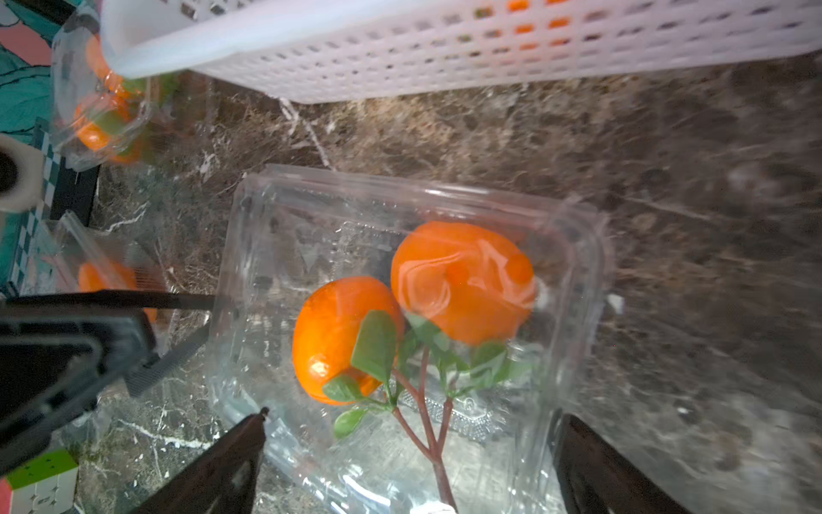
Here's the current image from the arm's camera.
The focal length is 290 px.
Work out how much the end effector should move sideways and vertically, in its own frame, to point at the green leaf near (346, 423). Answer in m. left: 0.032 metres, then down: 0.049 metres
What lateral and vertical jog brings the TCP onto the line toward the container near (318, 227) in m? left: 0.070 metres, then up: 0.012 metres
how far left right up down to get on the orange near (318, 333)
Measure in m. left: 0.041 metres, then up: 0.003 metres
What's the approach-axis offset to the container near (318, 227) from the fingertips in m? 0.147 metres
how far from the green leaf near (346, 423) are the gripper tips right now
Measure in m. 0.069 metres
